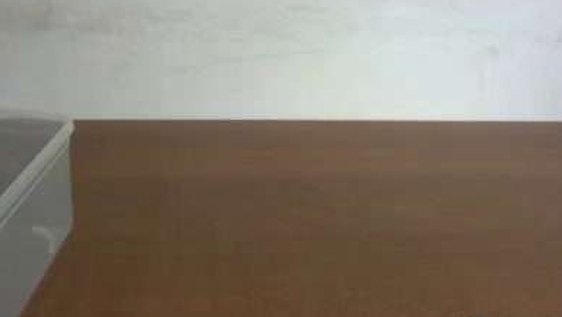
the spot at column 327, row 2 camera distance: 59.2 cm.
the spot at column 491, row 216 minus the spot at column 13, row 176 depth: 10.1 cm.
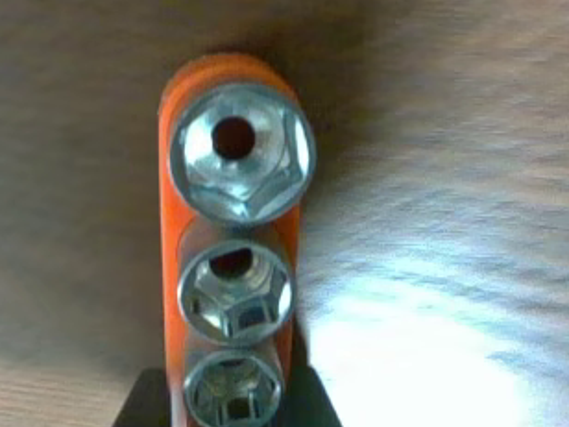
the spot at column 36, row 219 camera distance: 8.8 cm.
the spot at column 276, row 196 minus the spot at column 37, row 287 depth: -2.2 cm.
